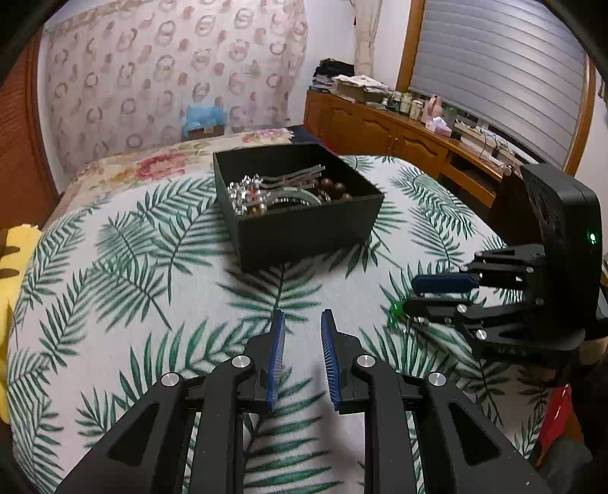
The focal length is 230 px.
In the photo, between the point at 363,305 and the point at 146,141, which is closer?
the point at 363,305

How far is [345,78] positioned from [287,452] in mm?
2009

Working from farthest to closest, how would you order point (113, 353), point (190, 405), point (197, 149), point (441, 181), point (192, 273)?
point (441, 181) → point (197, 149) → point (192, 273) → point (113, 353) → point (190, 405)

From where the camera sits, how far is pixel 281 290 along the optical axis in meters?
0.179

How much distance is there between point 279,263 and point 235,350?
0.263ft

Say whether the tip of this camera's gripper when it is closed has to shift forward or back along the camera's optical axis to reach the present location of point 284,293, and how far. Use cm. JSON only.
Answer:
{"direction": "forward", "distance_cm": 4.7}

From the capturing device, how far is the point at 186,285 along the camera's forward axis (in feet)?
0.555

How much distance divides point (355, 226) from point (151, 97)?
2.048 meters

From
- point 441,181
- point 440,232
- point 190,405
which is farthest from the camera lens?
point 441,181

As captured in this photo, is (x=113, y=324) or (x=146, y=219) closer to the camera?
(x=113, y=324)

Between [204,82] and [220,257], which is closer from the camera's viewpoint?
[220,257]

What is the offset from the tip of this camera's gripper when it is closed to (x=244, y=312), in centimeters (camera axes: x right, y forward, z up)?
(-4.2, 3.1, -0.4)

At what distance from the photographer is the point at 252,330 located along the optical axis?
15.3cm

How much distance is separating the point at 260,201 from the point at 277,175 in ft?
0.244

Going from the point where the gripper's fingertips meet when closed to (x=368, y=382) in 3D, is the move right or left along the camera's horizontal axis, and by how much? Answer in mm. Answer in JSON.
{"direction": "right", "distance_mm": 22}

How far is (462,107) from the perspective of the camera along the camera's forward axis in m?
1.129

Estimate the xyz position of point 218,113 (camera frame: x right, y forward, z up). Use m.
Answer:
(-0.717, 1.599, 1.217)

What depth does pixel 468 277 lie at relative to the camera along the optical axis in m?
0.156

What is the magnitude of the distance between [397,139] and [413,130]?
13.6 centimetres

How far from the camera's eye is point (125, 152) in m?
1.398

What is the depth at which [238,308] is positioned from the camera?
6.41 inches

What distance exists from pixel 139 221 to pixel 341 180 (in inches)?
8.99

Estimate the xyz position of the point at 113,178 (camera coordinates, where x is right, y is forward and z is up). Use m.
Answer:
(-0.911, 0.792, 0.384)

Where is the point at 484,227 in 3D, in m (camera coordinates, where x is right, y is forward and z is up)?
(0.304, 0.305, 0.052)

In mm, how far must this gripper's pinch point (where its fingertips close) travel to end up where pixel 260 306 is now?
48

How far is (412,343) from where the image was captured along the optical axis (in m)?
0.158

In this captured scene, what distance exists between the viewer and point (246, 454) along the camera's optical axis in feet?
0.312
